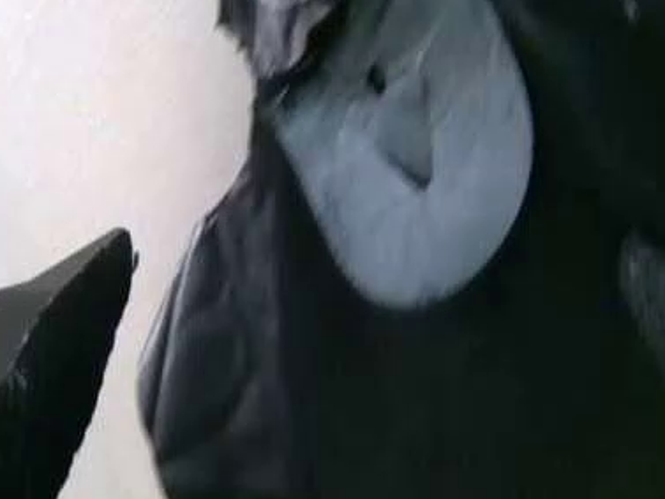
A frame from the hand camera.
> the depth at point (634, 175)? Answer in cm. A rough figure will do.
Its depth is about 13 cm.
> Distance from camera: which is greater, point (302, 267) or point (593, 387)?
I think point (302, 267).
> Measure how far point (224, 480) and point (560, 104) are from each other. Answer in cm. A rough figure will do.
The distance is about 15 cm.
> Find the distance between point (270, 156) and the camera. Answer in cm. A rough figure will do.
17 cm, roughly.
> If I drew a straight line from point (634, 175) to point (523, 429), how long would it be? Answer in cm. A rough figure will do.
They're about 5 cm apart.
> Along the viewing direction, how far away is point (224, 480)? Answer in cm. A rough figure will do.
21 cm.
> Camera distance of point (560, 104)? Answer in cm. A rough figure will do.
Maybe 13 cm.
